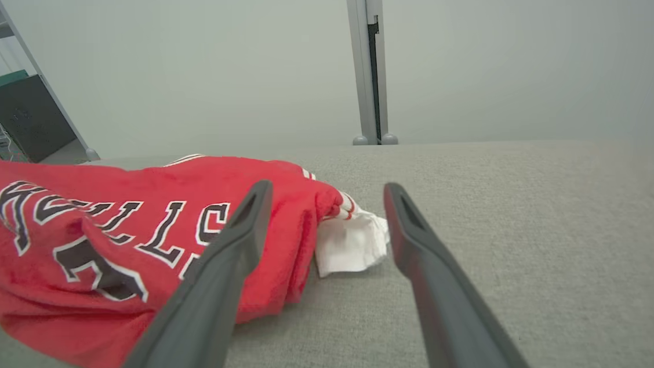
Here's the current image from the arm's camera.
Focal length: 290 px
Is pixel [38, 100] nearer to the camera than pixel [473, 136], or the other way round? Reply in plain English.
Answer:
Pixel [473, 136].
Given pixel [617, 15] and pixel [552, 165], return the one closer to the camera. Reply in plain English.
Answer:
Pixel [552, 165], by the look of it.
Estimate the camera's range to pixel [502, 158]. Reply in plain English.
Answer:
Estimated at 12.4 in.
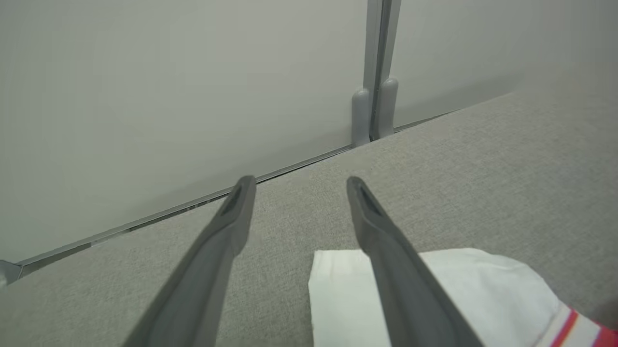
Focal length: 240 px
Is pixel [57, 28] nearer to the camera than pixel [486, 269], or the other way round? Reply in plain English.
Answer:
Pixel [486, 269].
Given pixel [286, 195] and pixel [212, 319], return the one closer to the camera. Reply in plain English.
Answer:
Pixel [212, 319], by the look of it.
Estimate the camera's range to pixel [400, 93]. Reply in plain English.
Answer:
Estimated at 20.5 in.
